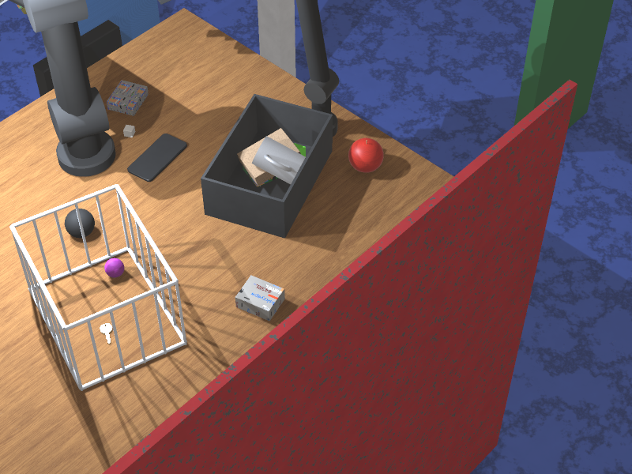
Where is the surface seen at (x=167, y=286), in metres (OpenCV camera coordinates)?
(-0.289, 0.096, 2.261)

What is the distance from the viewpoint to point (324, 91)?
2.70 metres

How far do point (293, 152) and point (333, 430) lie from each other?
66.3 cm

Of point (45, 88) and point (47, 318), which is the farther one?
point (45, 88)

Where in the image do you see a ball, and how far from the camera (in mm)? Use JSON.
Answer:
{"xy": [74, 223], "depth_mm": 2573}

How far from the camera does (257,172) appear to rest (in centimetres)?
264.3

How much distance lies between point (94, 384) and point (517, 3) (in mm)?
2939

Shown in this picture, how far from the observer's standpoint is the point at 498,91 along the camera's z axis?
4.35 m

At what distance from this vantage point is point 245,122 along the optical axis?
2.74 meters

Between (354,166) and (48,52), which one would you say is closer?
(48,52)

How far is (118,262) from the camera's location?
252.2 centimetres

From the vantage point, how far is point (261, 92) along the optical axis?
2944mm

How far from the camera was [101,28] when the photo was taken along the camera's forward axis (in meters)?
4.04

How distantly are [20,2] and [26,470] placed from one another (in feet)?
3.27

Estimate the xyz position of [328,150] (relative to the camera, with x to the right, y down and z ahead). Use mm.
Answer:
(29, -206, 2765)

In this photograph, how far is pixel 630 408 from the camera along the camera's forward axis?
3431 millimetres

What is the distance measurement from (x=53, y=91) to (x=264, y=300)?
89.6 centimetres

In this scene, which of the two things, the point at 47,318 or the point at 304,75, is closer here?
the point at 47,318
